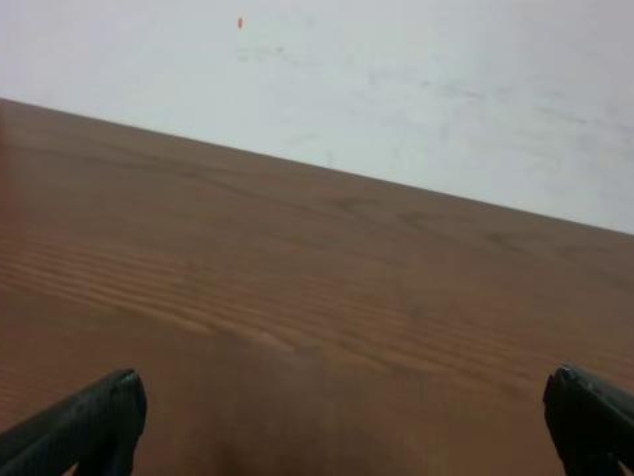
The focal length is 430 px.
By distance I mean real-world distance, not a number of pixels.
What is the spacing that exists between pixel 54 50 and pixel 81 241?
0.366 meters

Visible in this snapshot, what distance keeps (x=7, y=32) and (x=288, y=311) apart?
1.910ft

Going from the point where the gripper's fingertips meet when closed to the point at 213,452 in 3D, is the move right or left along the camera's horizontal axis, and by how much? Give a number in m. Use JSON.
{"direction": "left", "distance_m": 0.065}

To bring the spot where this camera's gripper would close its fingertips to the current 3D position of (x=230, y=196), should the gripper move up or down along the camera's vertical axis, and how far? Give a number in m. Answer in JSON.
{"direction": "up", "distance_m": 0.083}

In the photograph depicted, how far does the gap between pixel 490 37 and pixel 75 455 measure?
22.54 inches

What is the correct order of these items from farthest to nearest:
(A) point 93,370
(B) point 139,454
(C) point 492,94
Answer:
1. (C) point 492,94
2. (A) point 93,370
3. (B) point 139,454

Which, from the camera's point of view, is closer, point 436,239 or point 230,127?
point 436,239

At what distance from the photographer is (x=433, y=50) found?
0.524 m

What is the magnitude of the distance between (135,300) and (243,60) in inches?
14.37

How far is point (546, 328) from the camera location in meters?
0.387

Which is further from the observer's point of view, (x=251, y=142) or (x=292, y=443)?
(x=251, y=142)

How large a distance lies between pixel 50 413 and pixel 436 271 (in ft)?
1.319

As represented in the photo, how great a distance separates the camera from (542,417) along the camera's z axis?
11.80 inches

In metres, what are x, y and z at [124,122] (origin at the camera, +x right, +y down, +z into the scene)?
(-0.279, -0.169, 0.644)

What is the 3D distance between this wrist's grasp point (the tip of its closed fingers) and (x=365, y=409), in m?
0.211

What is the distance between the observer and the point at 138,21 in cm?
57.2

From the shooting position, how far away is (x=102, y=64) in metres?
0.608

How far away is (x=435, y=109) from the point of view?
55.7cm

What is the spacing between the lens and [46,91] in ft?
2.105

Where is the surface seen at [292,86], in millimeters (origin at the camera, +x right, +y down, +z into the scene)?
(-32, -202, 577)

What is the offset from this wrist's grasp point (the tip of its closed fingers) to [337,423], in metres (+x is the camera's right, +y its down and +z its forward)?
(0.008, 0.086, 0.181)

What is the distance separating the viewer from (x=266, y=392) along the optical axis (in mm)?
289

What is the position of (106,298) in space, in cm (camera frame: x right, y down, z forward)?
(-16.3, 4.7, 34.4)

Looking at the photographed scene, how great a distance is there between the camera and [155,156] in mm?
569

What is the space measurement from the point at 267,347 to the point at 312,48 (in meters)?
0.396

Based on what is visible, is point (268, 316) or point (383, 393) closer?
point (383, 393)

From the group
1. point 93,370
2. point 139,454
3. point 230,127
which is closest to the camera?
point 139,454
